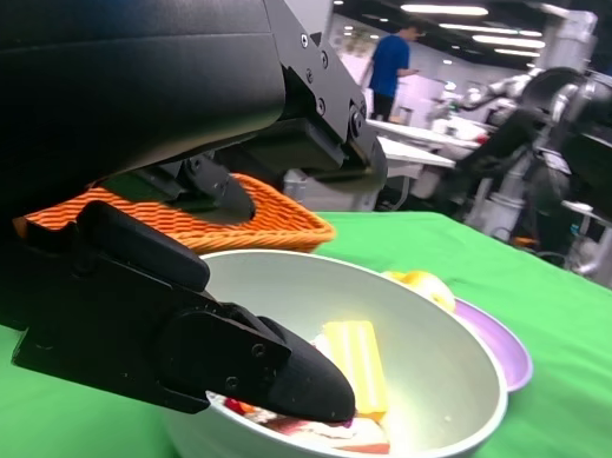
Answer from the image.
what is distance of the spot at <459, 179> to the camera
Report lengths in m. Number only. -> 2.23
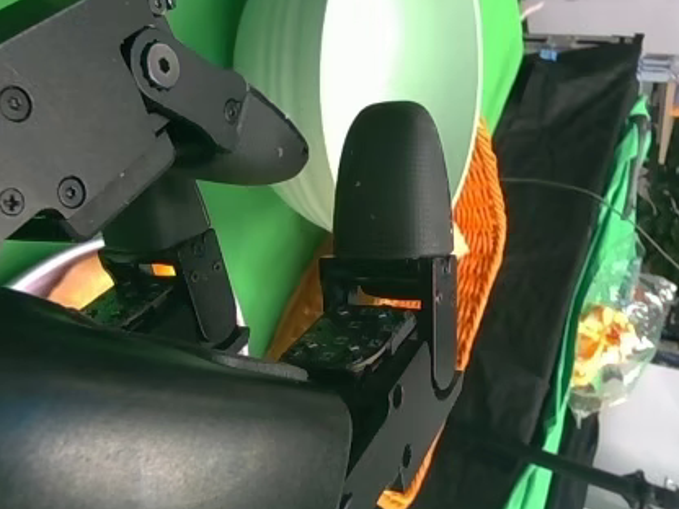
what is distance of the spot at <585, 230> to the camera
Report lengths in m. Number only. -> 1.07
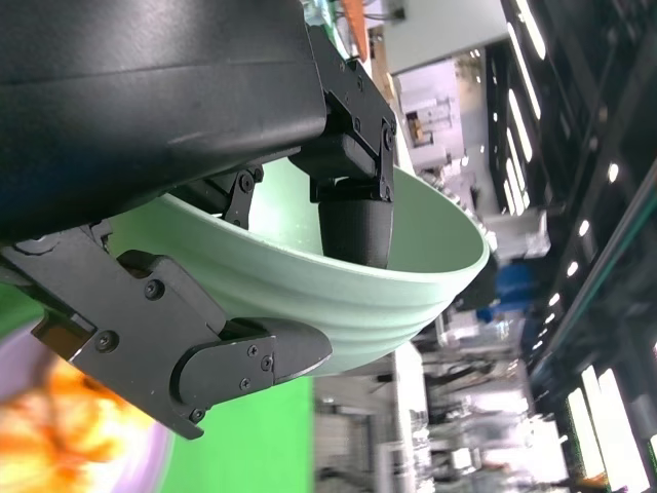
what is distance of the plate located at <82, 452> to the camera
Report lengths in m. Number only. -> 0.29
